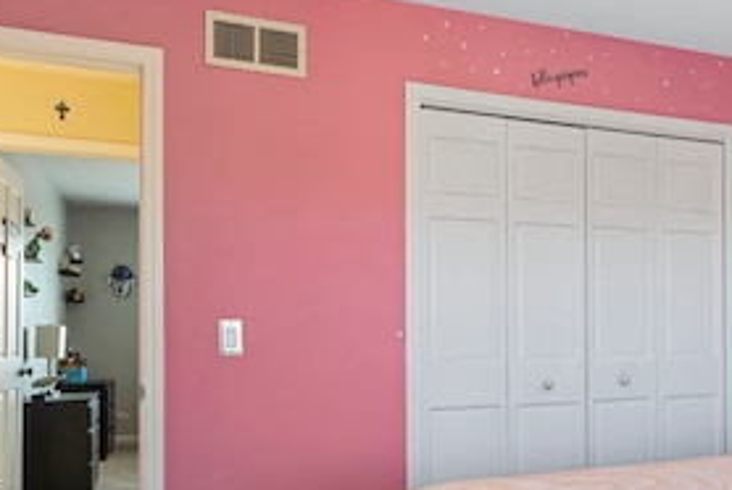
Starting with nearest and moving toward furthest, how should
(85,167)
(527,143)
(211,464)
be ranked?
(211,464) < (527,143) < (85,167)

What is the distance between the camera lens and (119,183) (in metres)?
7.20

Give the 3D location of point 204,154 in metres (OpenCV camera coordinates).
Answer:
(-0.56, -0.31, 2.97)

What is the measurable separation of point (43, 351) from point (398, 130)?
4.23 meters

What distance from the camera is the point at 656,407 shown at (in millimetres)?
3289

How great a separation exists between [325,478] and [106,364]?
21.6 ft

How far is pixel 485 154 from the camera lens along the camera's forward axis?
3.27 metres

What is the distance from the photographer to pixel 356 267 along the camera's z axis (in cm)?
306

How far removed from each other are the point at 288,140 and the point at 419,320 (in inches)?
33.8

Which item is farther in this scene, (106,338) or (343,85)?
(106,338)

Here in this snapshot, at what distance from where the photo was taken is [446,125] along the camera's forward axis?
324cm

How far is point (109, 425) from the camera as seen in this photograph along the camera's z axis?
7258mm

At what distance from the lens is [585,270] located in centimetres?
330

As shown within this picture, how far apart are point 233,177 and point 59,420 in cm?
316

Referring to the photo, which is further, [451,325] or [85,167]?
[85,167]

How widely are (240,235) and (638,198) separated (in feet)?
5.91

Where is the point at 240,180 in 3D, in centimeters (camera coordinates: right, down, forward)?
(-43, -22, 299)

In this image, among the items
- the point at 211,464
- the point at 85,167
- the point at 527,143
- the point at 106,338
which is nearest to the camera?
the point at 211,464

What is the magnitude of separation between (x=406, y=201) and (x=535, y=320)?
764 millimetres

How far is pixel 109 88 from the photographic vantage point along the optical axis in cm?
420

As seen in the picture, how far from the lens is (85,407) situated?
5.39 m

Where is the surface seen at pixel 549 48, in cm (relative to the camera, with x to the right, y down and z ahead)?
(83, -85, 335)

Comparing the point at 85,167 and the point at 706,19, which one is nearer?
the point at 706,19
